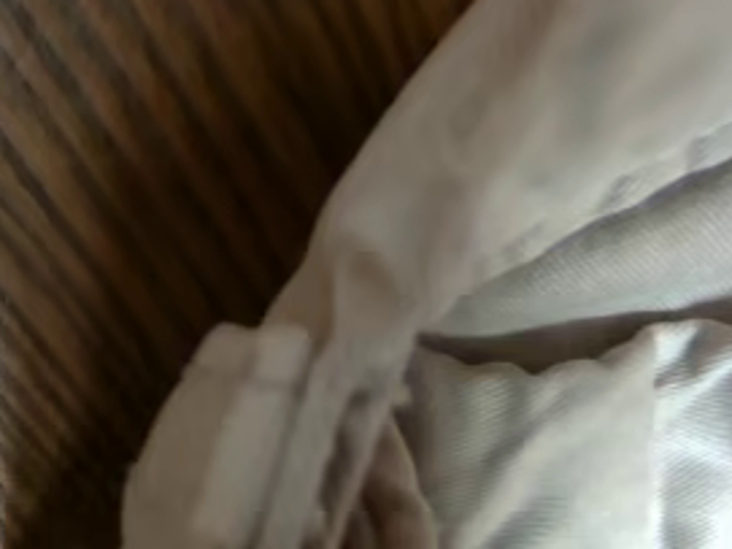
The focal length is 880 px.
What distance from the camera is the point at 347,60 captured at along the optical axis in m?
0.071

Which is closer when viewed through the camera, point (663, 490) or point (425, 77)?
point (425, 77)

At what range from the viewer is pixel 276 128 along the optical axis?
7.2 centimetres

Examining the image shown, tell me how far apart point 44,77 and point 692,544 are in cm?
8.0

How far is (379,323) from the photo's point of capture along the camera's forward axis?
0.072 m

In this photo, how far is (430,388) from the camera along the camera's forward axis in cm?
8.3

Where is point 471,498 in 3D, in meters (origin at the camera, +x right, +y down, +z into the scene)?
(0.010, 0.022, 0.088)

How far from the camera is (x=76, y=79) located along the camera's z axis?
0.067 metres

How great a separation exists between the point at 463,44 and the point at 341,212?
0.016 meters

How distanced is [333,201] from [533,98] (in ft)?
0.057

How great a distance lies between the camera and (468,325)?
82 millimetres

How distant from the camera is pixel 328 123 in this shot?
0.241ft

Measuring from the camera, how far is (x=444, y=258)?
0.242 feet

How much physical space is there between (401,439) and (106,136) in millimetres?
38

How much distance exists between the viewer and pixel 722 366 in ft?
0.287

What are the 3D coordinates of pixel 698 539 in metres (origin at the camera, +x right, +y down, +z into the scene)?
(0.034, 0.028, 0.097)

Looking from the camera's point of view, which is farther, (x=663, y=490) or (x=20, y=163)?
(x=663, y=490)

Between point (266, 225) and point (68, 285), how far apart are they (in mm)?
18

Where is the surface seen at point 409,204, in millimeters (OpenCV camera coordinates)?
(3, -6, 72)

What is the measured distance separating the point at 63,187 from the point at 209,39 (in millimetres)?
17
